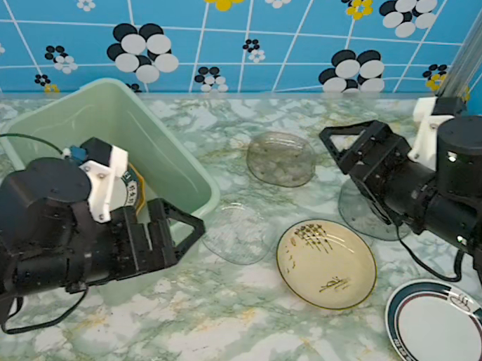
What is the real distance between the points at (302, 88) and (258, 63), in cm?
13.3
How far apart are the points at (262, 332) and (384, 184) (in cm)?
44.0
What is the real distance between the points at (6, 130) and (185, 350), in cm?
49.0
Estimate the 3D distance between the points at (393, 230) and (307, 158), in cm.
22.4
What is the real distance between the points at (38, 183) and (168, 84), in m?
0.864
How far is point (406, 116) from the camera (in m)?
1.183
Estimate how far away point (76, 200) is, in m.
0.405
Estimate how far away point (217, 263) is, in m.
0.956
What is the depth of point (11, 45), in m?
1.158
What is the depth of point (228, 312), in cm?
90.1
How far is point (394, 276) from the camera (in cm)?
94.1
